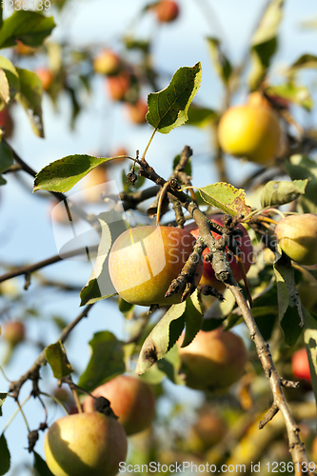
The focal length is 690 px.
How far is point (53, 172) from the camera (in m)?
0.48
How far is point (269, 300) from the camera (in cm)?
64.8
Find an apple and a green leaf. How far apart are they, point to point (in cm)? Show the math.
Apple: at (149, 263), depth ≈ 48.9 cm
Green leaf: at (101, 263), depth ≈ 53.4 cm
Gap in the image plane ≈ 3.8 cm
Depth gap = 53.4 - 48.9 = 4.5 cm
Distance = √(gap in the image plane² + depth gap²) = √(3.8² + 4.5²) = 5.9 cm
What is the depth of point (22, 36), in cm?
70.3
